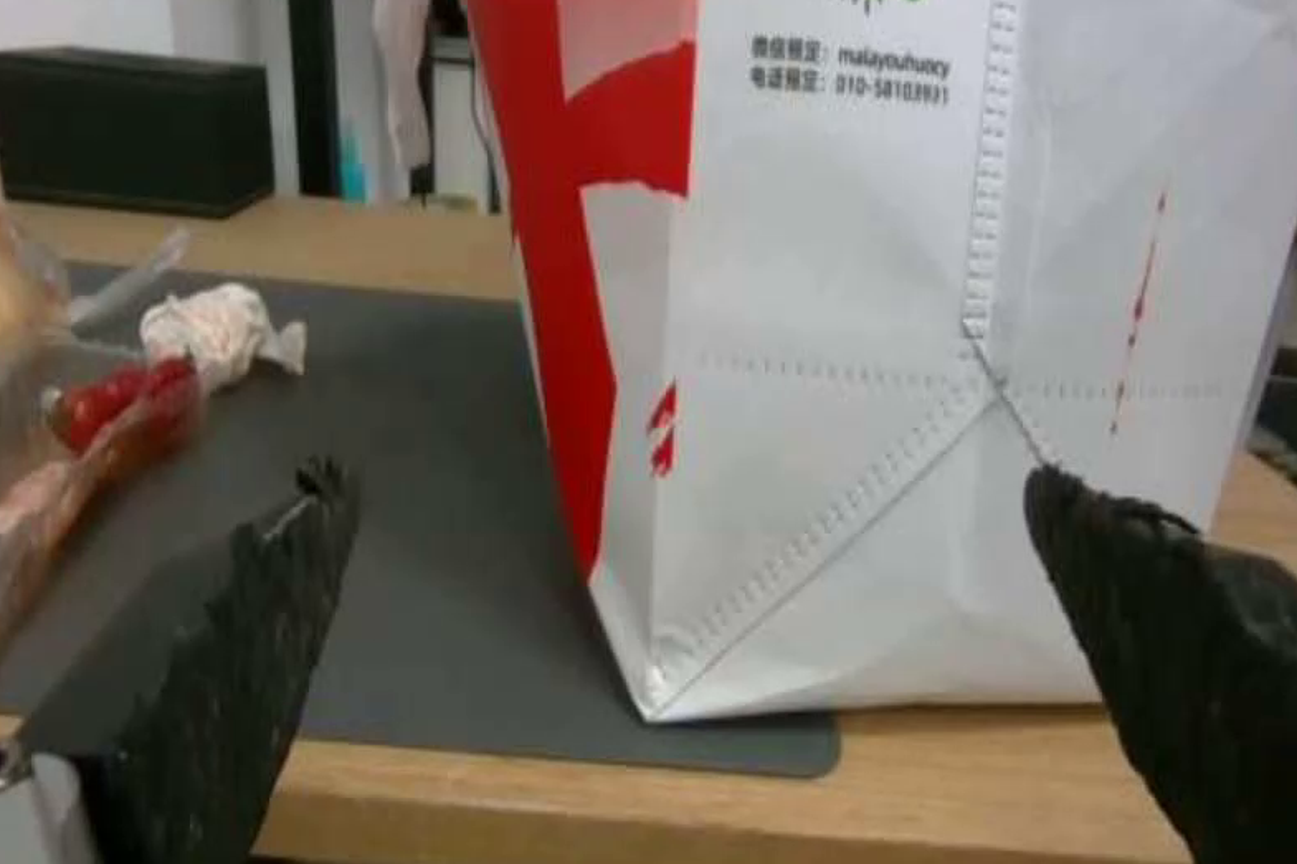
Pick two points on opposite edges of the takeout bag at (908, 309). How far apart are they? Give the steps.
Physical span ≈ 25.5 cm
Edge pixels: (527, 309), (1271, 309)
Span in the image = 1271 − 527 = 744 px
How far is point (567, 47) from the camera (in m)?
0.247
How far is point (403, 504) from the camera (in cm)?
38.0
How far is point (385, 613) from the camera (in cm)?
31.6
